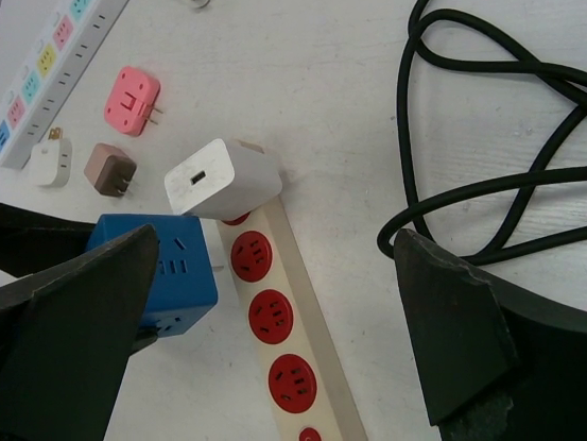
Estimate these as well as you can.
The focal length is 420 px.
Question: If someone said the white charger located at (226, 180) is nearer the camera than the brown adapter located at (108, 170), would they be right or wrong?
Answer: right

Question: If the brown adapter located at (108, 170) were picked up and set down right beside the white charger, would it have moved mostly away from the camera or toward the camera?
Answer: toward the camera

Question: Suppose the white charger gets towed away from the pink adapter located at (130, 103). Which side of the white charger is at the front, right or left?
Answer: right

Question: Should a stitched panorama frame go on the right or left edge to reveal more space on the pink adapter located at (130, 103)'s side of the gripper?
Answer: left

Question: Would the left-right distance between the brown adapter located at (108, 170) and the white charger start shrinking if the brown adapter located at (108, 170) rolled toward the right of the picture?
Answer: yes

